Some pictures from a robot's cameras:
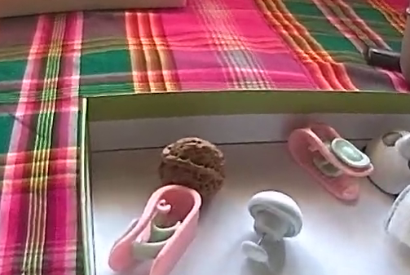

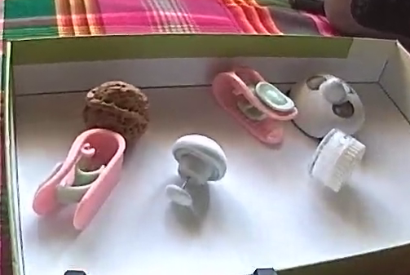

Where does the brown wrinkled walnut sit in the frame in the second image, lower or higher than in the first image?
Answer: higher
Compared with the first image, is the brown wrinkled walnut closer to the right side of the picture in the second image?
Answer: no
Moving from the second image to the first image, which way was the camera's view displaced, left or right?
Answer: left
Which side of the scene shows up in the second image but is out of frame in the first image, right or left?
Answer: right
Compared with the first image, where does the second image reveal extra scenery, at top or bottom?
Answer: bottom
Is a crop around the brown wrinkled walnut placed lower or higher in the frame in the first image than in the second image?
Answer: lower
